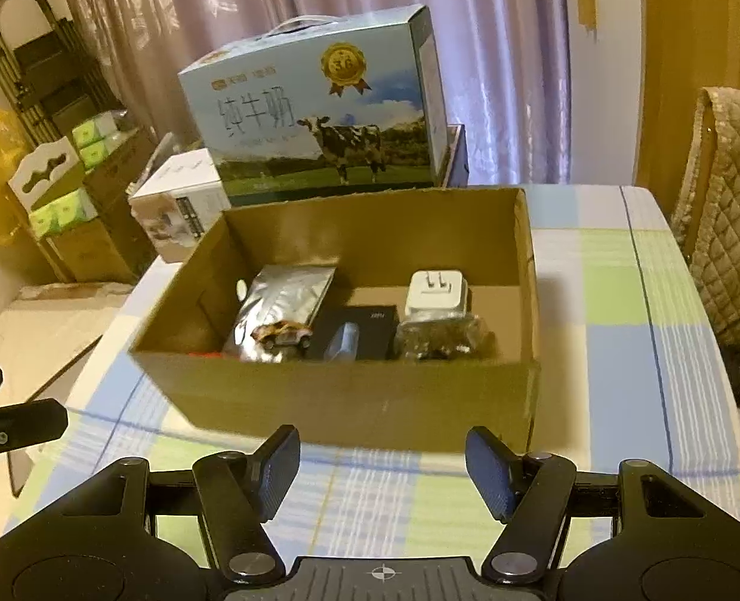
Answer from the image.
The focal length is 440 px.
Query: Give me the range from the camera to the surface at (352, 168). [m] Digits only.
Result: 0.485
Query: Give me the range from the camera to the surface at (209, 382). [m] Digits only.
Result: 0.349
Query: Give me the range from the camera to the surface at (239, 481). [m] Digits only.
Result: 0.088
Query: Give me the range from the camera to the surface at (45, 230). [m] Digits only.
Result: 1.073
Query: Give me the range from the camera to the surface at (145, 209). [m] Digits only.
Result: 0.606
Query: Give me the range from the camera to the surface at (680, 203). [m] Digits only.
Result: 0.552
